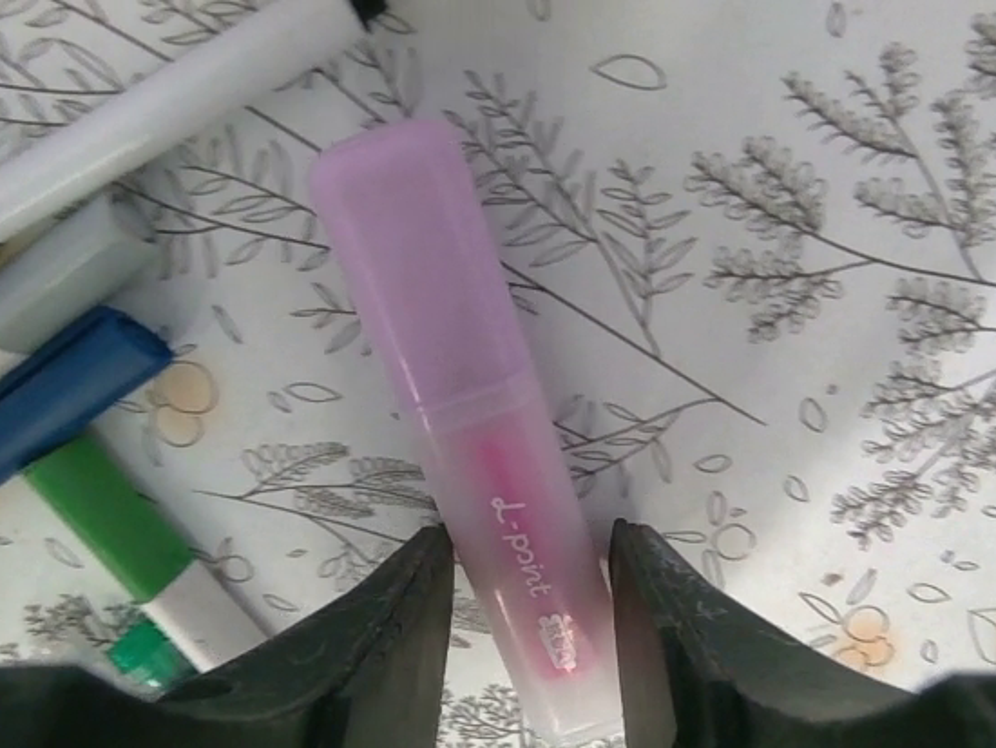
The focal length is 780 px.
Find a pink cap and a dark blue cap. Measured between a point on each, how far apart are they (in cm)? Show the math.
Pink cap: at (392, 182), depth ≈ 11.9 cm
Dark blue cap: at (104, 357), depth ≈ 12.5 cm
Offset across the image ≈ 5.5 cm
Depth offset = 12.5 − 11.9 = 0.6 cm
Straight-line distance = √(offset across the image² + depth offset²) = √(5.5² + 0.6²) = 5.5 cm
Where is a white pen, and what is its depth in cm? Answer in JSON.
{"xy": [93, 252], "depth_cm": 11.9}
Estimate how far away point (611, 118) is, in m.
0.126
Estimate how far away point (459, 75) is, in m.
0.123
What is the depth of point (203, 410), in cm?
13.9
